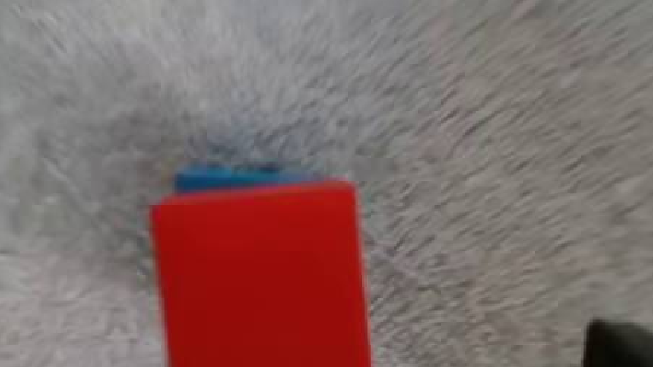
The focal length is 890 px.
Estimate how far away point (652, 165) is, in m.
0.22
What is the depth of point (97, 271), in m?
0.23
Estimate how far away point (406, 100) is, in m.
0.22
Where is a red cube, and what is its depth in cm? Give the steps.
Pixel: (260, 265)
Endpoints: (162, 302), (363, 283)
Size in the image = √((363 - 162)² + (302 - 283)²) = 202 px
Real size ≈ 4.0 cm
Depth = focal length · real size / size in the image = 890 · 4.0 / 202 = 17.6 cm
